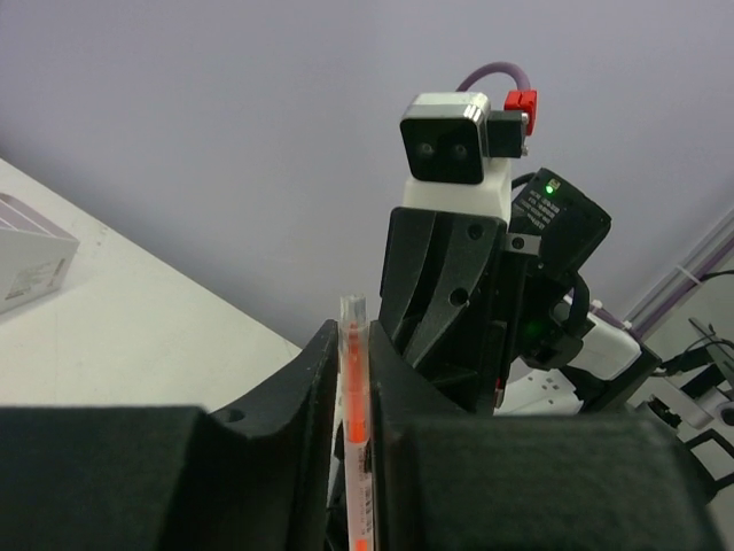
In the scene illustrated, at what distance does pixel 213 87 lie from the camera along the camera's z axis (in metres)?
0.652

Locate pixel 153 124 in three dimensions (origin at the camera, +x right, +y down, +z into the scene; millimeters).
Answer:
(-339, -236, 679)

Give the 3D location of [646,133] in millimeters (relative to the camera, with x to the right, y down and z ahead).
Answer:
(370, -197, 602)

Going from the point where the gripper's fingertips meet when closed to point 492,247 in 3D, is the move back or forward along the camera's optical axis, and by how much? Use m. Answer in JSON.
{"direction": "forward", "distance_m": 0.057}

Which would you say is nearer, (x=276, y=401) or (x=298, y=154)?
(x=276, y=401)

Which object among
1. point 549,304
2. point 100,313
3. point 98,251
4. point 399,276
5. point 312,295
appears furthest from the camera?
point 312,295

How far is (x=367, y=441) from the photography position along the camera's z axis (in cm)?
16.3

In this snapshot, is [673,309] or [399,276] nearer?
[399,276]

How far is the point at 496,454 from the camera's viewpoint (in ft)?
0.107

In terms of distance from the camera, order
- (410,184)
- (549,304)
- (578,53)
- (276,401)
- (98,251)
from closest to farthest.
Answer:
(276,401) → (410,184) → (549,304) → (578,53) → (98,251)

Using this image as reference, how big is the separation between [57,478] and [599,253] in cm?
72.8

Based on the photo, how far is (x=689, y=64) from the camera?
22.40 inches

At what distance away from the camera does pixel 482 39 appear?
59.1 centimetres

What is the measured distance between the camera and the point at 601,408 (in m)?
0.506

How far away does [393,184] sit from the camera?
666mm

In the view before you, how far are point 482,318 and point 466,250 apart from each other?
3.4 centimetres

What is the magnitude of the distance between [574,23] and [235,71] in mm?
465

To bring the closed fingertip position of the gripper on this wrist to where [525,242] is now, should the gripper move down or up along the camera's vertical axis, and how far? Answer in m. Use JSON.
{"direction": "up", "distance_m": 0.042}

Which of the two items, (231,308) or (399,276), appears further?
(231,308)

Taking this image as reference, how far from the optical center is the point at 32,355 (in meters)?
0.446

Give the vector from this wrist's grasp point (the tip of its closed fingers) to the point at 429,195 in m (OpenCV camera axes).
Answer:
(0.038, -0.069, 0.095)

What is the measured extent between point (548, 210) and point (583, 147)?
411 mm

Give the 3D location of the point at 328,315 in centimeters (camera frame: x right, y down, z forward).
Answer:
(-7.6, 6.0, 74.7)

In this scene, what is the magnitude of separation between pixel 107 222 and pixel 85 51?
25.7cm

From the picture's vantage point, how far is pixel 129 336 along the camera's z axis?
21.07 inches

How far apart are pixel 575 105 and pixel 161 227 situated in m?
0.654

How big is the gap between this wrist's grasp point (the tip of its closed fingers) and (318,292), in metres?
0.594
